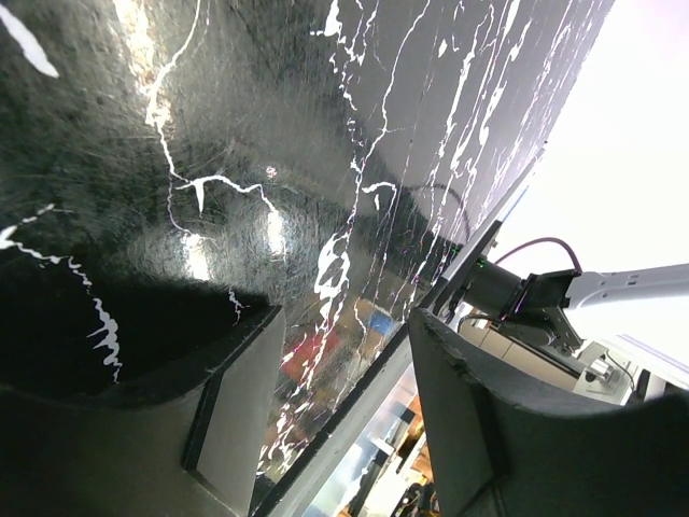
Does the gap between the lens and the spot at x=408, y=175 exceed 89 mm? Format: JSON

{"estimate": true}

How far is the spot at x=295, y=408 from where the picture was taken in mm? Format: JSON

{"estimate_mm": 234}

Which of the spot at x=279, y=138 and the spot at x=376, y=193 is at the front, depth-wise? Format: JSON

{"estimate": "spot at x=279, y=138"}

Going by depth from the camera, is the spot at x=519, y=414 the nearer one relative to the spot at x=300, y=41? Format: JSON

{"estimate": true}

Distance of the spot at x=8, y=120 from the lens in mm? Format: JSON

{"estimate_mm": 56}

